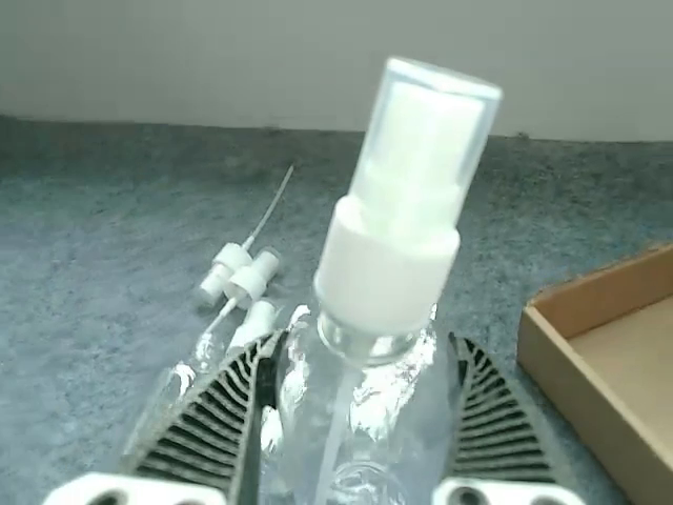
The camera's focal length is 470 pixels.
Along the optical axis, what's the offset from point (111, 366) to point (120, 125)? Tell me briefly. Taking point (111, 366) as the reference, point (120, 125) is farther away by 0.258m.
